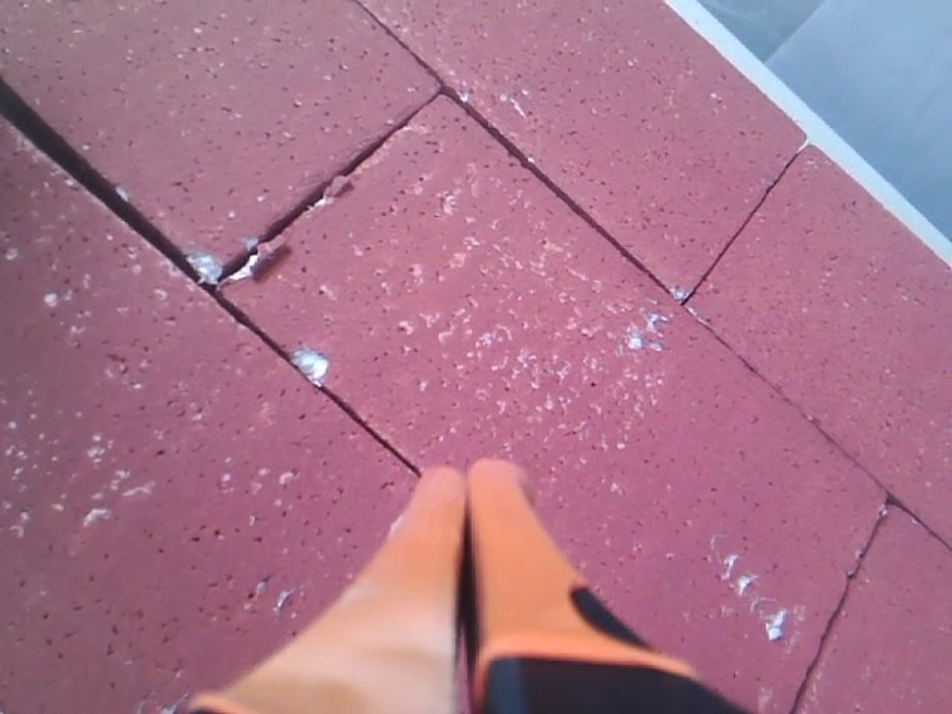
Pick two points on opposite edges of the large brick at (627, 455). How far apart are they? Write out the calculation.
True size ≈ 23.0 cm
Endpoints: (339, 199), (823, 630)
Apparent size = sqrt((823 - 339)^2 + (630 - 199)^2) = 648 px
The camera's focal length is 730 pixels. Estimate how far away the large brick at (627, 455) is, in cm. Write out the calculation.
Depth = focal length * true size / apparent size = 730 * 23.0 / 648 = 25.9 cm
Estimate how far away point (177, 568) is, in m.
0.21
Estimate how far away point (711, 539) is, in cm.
26.1
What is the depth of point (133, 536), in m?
0.21
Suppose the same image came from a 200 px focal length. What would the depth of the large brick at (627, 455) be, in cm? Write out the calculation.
Depth = focal length * true size / apparent size = 200 * 23.0 / 648 = 7.1 cm
